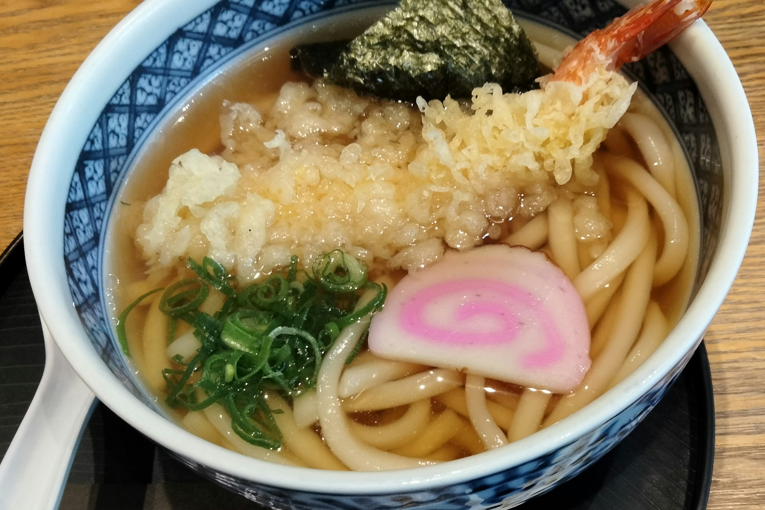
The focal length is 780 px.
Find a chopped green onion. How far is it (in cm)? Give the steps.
Pixel: (259, 335)
Opposite edges: (167, 391), (367, 271)
Size in pixels = √((367 − 167)² + (391 − 271)²) = 233 px
True size ≈ 6.2 cm
Distance = focal length × true size ÷ size in pixels = 780 × 6.2 ÷ 233 = 20.8 cm
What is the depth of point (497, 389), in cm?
21.0
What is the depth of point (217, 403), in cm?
20.0
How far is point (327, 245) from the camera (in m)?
0.229
